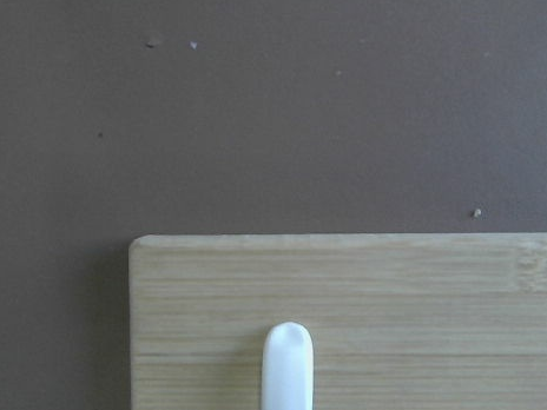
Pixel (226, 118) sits 8.2 in from the camera.
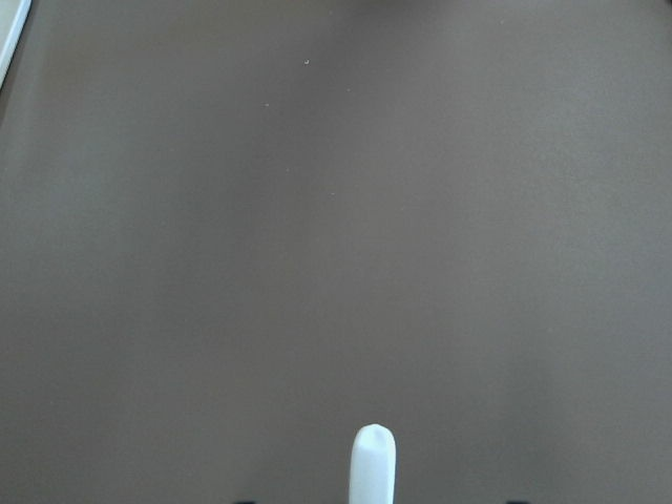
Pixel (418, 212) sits 11.7 in from the camera.
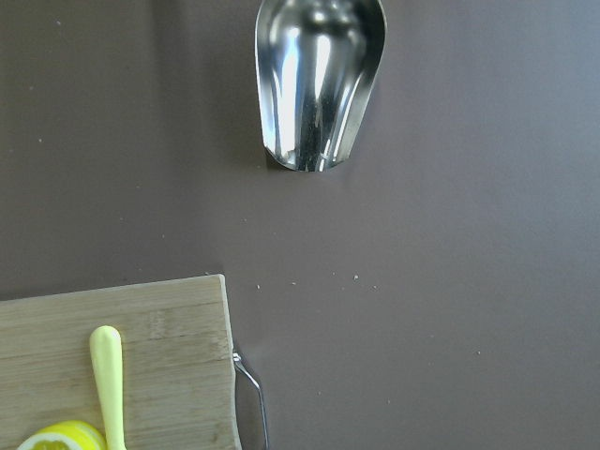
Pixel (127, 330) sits 13.1 in from the camera.
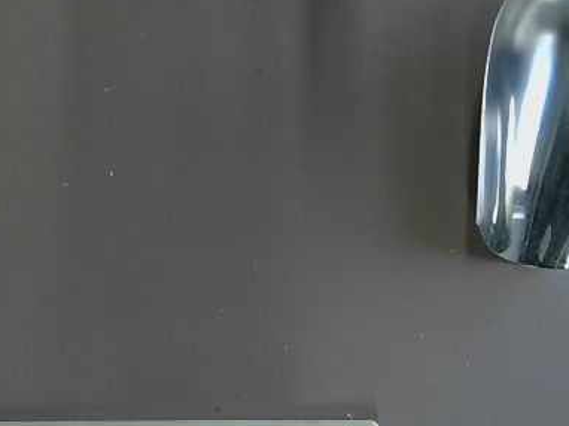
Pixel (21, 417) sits 13.7 in from the camera.
